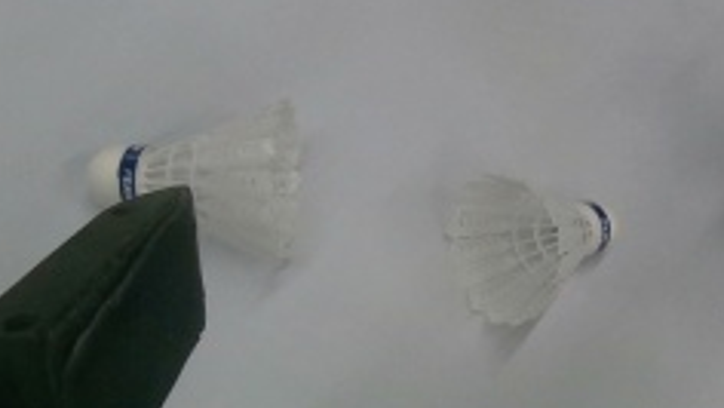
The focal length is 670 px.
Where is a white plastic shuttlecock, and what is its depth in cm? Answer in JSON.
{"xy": [526, 234], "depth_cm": 31.9}
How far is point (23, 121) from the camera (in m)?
0.27
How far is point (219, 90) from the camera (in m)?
0.30
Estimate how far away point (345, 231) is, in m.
0.29
